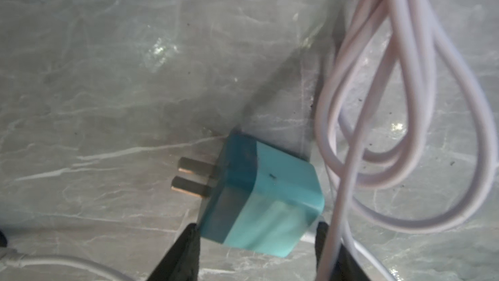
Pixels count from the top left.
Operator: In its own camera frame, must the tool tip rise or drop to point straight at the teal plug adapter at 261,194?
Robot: Up.
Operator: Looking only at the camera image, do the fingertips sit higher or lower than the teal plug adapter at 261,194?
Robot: Lower.
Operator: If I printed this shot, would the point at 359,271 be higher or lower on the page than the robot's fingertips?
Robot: Lower.
